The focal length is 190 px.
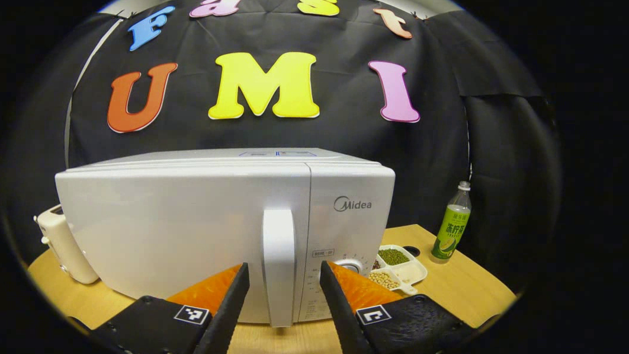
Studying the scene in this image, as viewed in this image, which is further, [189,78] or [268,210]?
[189,78]

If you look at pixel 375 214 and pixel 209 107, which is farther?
pixel 209 107

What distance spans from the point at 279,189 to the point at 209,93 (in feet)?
1.811

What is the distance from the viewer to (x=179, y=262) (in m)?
0.125

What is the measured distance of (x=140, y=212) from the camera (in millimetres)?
108

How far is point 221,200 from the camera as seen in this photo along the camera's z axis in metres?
0.123

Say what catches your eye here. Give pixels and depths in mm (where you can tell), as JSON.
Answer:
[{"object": "desk", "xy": [462, 283]}, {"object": "microwave", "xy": [220, 229], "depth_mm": 127}]

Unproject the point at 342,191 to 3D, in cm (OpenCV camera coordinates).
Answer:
(2.1, 1.2, 14.1)

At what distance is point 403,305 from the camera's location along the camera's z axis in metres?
0.068

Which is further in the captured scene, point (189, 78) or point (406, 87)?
point (406, 87)

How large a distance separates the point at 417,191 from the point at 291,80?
0.619 meters

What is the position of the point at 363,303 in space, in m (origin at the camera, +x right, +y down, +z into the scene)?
(0.030, 0.078, 0.080)

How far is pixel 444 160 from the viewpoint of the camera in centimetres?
63.9

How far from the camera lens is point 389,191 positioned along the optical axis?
0.150 meters

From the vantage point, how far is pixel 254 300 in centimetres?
15.0

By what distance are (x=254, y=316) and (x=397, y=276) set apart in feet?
0.856

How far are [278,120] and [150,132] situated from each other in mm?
427

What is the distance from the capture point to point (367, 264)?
166 millimetres
